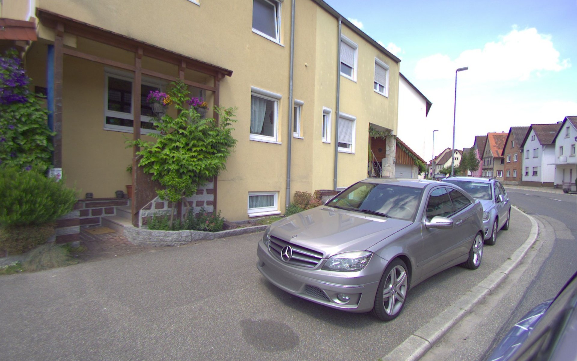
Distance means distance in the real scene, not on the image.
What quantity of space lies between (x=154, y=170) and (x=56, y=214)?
5.81ft

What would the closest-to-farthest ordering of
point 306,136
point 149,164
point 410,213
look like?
point 410,213, point 149,164, point 306,136

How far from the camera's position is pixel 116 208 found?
661 centimetres

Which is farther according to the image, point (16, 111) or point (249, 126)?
point (249, 126)

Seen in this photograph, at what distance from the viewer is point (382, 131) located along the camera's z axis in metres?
13.6

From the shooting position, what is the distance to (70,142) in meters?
6.11

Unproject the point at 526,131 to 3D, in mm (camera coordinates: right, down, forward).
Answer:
(43805, -7971, 54047)

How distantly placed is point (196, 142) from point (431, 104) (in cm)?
2317

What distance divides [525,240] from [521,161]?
58417mm

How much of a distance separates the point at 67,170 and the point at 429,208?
671 cm

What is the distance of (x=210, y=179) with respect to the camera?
264 inches

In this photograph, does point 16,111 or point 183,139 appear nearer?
point 16,111

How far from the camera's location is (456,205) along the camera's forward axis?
441cm

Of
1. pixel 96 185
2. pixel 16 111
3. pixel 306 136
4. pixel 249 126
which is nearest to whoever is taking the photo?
pixel 16 111

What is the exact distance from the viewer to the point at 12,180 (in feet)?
12.3

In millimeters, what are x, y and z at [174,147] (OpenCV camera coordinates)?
(-2192, -572, 5942)

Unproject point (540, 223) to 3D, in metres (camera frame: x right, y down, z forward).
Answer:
(8.70, 1.50, 10.15)

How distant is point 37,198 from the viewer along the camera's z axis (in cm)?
387

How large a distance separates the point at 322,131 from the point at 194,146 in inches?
203

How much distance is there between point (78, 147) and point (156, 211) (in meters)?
2.22

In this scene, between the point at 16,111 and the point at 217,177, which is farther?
the point at 217,177

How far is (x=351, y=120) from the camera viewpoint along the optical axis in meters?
11.8

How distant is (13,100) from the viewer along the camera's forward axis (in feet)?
14.1
